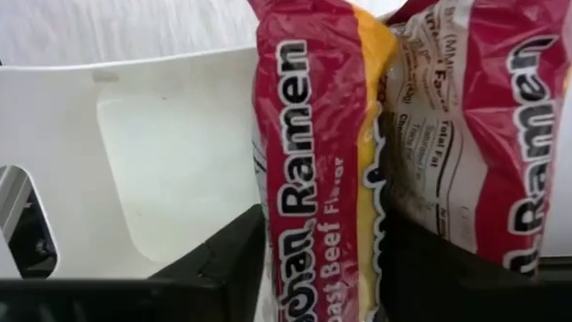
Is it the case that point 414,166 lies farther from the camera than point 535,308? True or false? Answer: true
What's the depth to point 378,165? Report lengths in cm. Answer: 7.4
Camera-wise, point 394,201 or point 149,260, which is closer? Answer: point 394,201
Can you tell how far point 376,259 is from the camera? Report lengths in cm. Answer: 8.1
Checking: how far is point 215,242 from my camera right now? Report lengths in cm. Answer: 7.3
